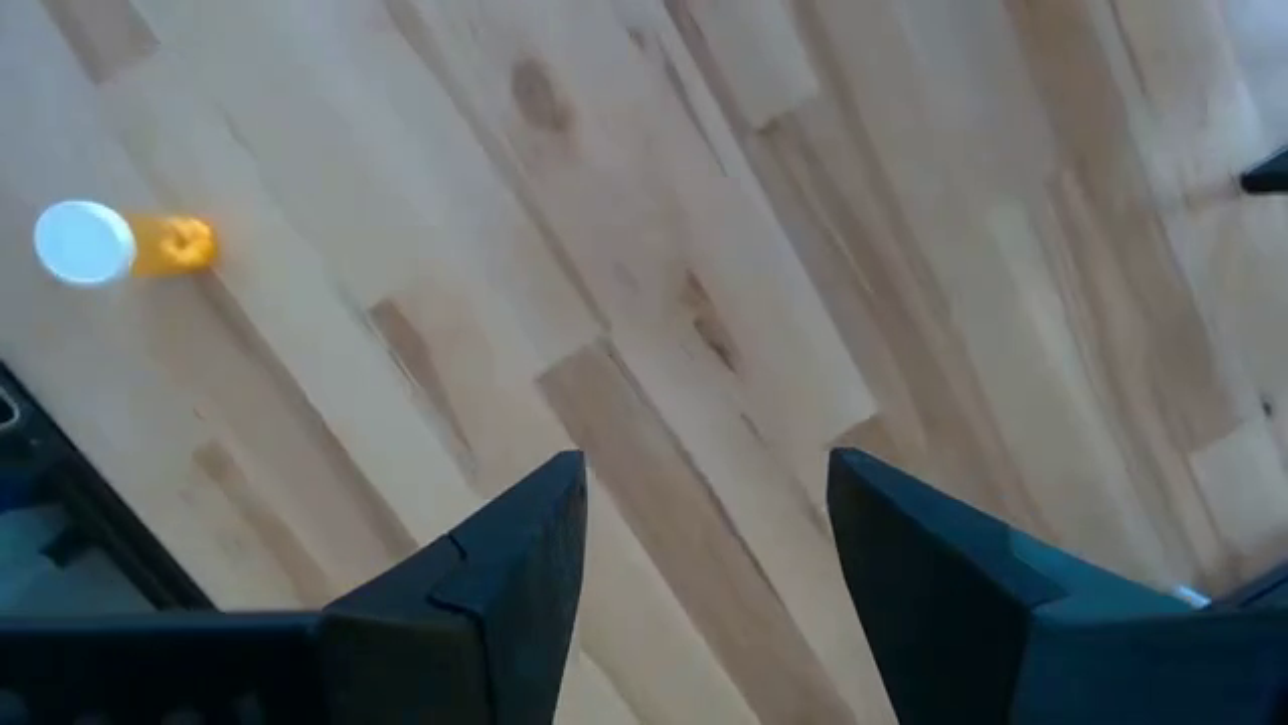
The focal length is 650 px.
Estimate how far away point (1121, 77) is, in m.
0.295
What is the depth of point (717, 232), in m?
0.289
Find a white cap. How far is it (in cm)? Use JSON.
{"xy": [83, 230], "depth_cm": 20.9}
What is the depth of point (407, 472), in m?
0.296
